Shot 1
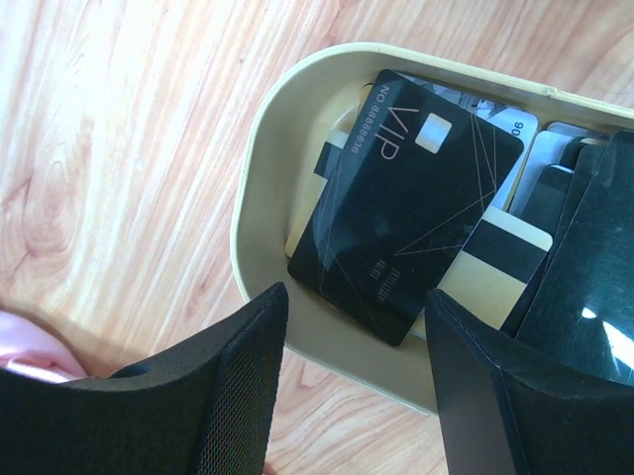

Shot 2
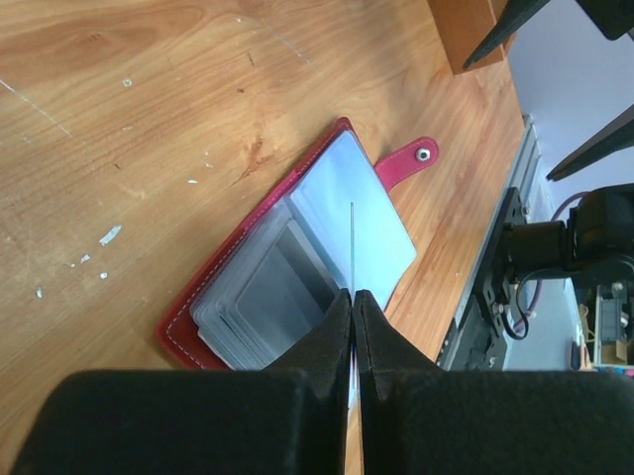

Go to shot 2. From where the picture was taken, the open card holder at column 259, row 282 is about 17 centimetres away.
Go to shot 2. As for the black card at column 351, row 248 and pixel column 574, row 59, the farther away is pixel column 574, row 59.
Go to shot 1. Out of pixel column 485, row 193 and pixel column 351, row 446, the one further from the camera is pixel column 351, row 446.
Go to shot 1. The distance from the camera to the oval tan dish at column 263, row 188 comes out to 16 centimetres.
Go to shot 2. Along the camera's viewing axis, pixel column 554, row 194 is 72 centimetres out.
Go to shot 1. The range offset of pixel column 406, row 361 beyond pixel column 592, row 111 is 5 centimetres.
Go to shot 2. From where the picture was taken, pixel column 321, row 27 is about 25 centimetres away.
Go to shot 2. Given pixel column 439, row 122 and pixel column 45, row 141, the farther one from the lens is pixel column 439, row 122.
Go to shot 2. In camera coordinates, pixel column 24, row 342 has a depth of 13 centimetres.
